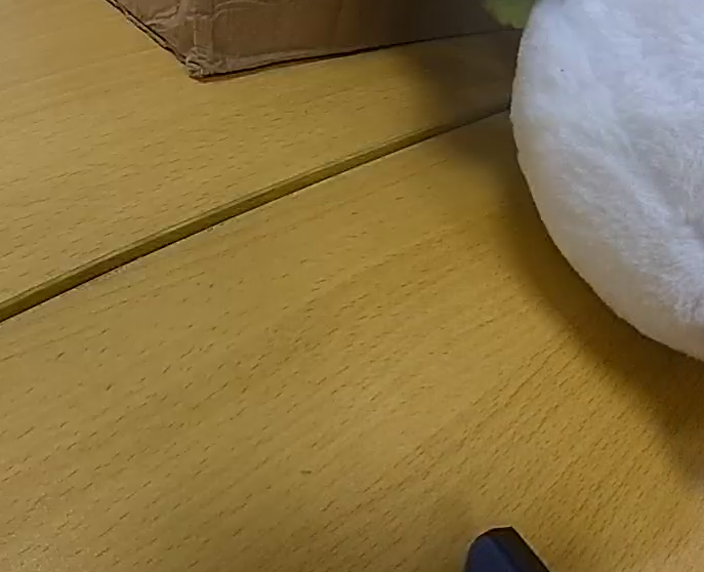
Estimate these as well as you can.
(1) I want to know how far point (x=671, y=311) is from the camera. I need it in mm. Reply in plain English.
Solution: Point (x=671, y=311) appears at a camera distance of 122 mm.
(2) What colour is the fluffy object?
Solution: The fluffy object is white.
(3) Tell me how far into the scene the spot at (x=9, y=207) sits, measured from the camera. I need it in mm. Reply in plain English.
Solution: Measured from the camera, the spot at (x=9, y=207) is 149 mm away.
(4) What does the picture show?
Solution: It shows a wood-grain surface with a seam across it, part of a fluffy rounded object on the right, the lower part of what looks like a cardboard box at the top, and a dark tip at the bottom edge.
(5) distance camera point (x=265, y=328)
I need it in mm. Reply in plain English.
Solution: From the viewpoint of this photo, point (x=265, y=328) is 141 mm away.
